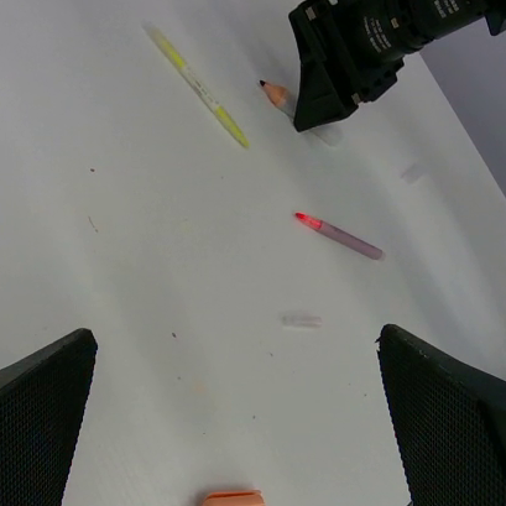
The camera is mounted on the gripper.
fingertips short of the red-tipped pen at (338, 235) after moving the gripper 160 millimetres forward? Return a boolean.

True

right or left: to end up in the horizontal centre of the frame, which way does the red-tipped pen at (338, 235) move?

Left.

